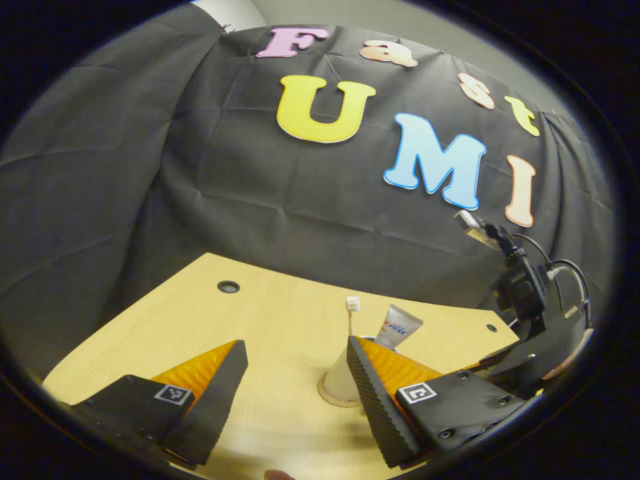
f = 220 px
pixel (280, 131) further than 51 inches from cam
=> Nope
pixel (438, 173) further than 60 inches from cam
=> Nope
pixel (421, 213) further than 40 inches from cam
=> Nope
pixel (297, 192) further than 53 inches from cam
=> Nope
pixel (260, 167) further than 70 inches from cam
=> Nope
